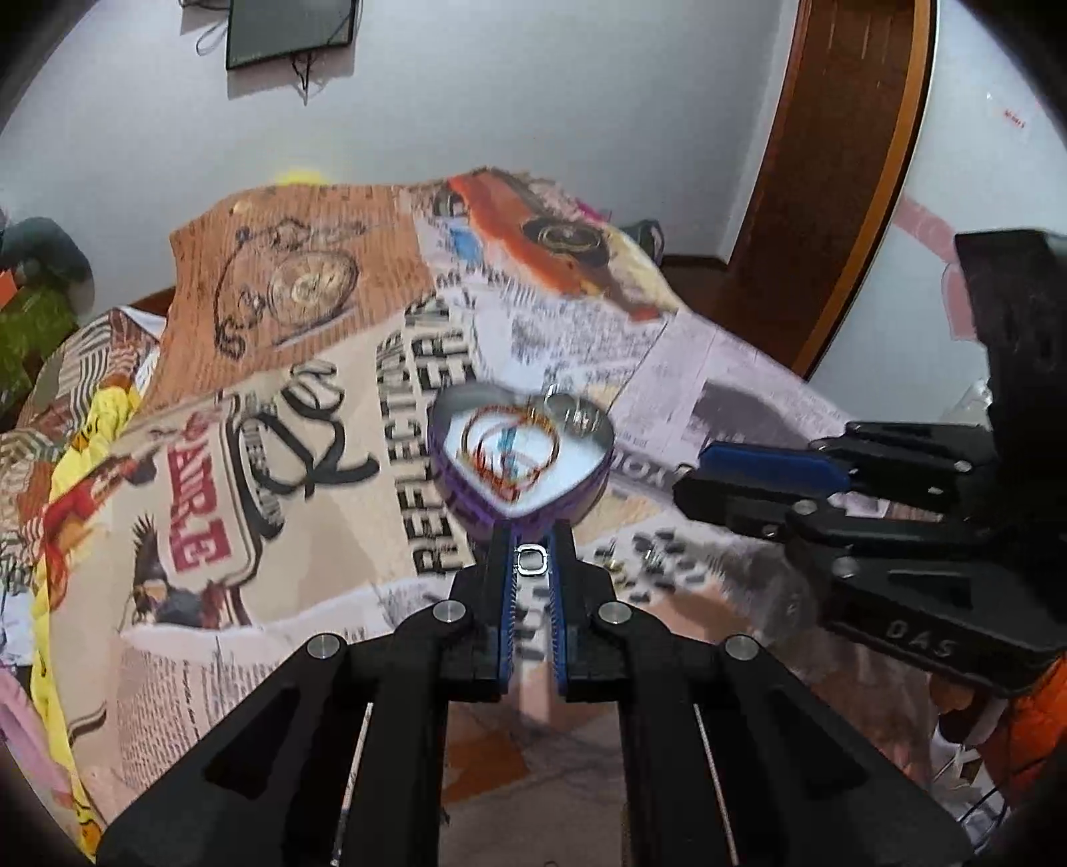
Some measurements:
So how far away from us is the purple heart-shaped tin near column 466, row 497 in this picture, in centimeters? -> 18.4 centimeters
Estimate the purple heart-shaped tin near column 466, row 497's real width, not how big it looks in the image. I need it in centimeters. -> 9.5 centimeters
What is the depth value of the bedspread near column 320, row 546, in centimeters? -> 17.7 centimeters
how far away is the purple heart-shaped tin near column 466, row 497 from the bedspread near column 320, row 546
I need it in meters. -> 0.079 meters
